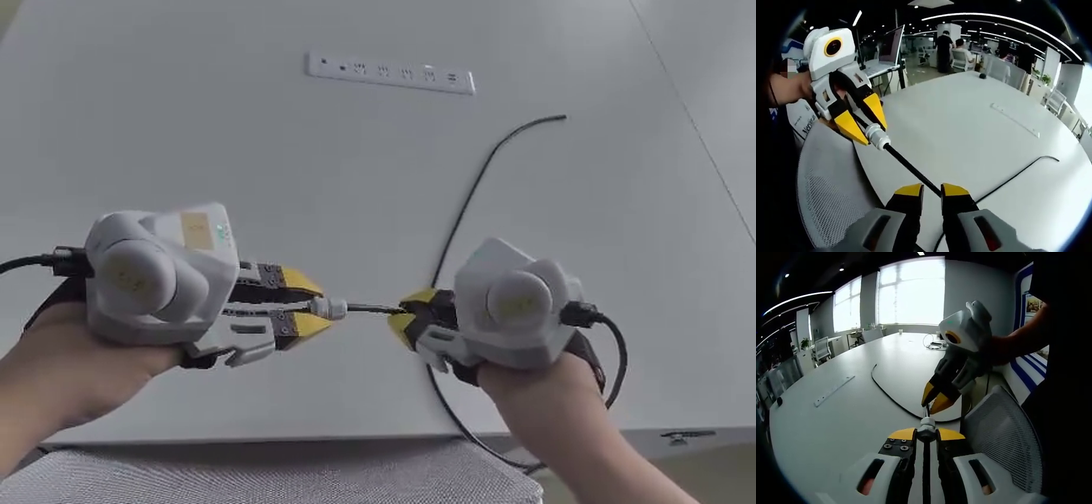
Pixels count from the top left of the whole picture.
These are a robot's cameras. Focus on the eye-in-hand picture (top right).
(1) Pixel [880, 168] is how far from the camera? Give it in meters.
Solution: The depth is 0.265 m.
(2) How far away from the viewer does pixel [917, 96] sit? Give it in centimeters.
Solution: 53.7 cm or so.
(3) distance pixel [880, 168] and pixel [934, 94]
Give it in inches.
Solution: ~17.2 in
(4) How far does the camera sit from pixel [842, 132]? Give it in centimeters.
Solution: 10.0 cm from the camera.
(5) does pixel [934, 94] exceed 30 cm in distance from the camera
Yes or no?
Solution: yes
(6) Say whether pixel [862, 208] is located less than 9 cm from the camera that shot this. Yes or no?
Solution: no
